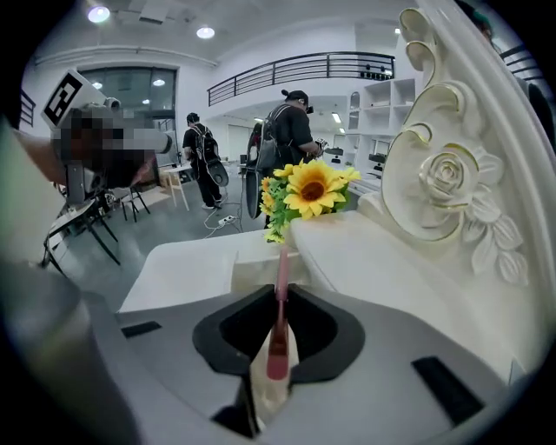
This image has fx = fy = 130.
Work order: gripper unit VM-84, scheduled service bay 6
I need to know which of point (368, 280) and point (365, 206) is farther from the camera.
Point (365, 206).
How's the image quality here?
It's evenly lit but a bit soft, with strong fisheye distortion, dark corners and a pixelated patch on the left.
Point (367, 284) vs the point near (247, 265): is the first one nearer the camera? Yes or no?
Yes.
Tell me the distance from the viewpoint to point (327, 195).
17.7 centimeters.
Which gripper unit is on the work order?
The work order lists gripper unit VM-84.
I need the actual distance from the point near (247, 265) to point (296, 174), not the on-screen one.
15.5 centimeters.
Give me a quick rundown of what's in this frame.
A fisheye gripper view of a large indoor room, with a slim pinkish-red item at the jaws, yellow sunflower-like blooms and an ornate white carved panel nearby, and people in dark clothes in the background.
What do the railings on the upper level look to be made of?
Dark metal, by the look of it
